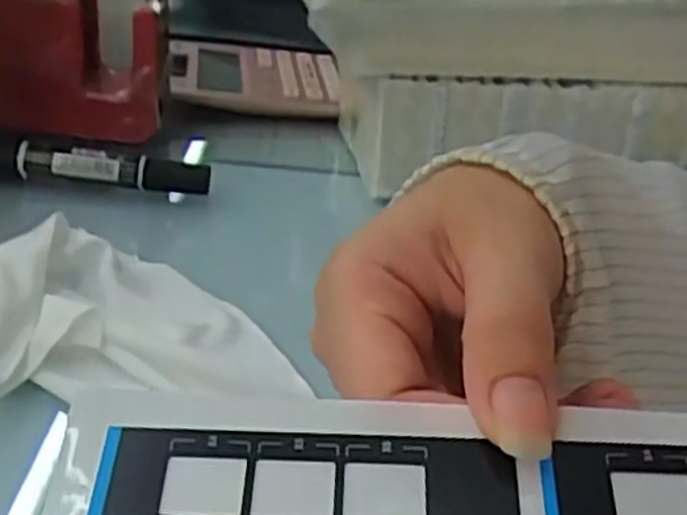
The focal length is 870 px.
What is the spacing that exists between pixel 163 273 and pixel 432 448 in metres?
0.20

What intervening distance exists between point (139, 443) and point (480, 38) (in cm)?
30.7

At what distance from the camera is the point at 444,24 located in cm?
42.3

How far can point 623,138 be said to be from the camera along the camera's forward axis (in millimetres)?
460

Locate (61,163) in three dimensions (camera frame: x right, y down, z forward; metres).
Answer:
(-0.145, -0.048, 0.446)

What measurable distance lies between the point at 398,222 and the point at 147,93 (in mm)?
308

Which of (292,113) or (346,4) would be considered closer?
(346,4)

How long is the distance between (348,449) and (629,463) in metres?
0.06

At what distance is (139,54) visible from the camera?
0.49 meters

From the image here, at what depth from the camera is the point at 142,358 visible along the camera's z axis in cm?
31.6

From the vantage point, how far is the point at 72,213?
455 millimetres

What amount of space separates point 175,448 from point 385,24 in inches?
11.06

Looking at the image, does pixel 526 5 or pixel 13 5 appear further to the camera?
pixel 13 5

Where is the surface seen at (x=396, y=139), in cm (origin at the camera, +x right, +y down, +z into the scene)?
(2.7, -6.1, 45.1)

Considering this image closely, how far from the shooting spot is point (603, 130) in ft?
1.52

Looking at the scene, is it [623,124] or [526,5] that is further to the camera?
[623,124]

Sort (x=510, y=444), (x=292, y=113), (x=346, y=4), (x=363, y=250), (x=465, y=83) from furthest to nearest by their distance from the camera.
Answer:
(x=292, y=113), (x=465, y=83), (x=346, y=4), (x=363, y=250), (x=510, y=444)

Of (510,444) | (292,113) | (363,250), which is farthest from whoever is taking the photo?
(292,113)

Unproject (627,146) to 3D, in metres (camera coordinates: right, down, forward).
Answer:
(0.151, -0.059, 0.463)

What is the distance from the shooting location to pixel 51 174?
449 millimetres

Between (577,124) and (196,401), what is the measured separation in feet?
0.85

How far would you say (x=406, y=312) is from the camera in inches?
8.52

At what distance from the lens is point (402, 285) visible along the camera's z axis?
21.9cm
